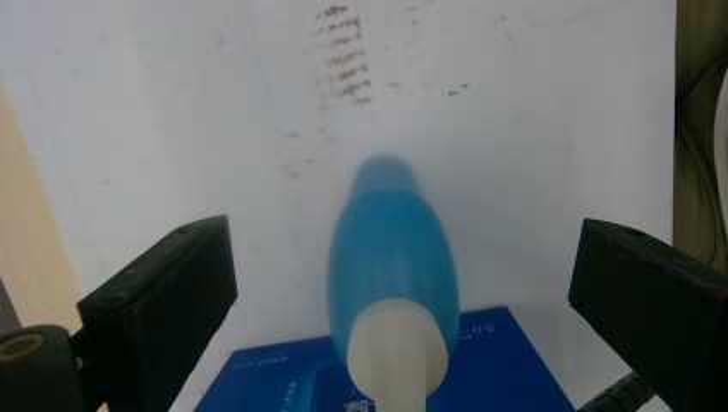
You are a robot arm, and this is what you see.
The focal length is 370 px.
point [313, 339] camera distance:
32.5 centimetres
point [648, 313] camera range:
7.1 centimetres
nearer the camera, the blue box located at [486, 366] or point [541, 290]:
the blue box located at [486, 366]
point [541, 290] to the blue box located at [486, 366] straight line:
9.9 centimetres
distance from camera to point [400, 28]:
27.0 centimetres
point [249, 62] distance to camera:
27.6 centimetres
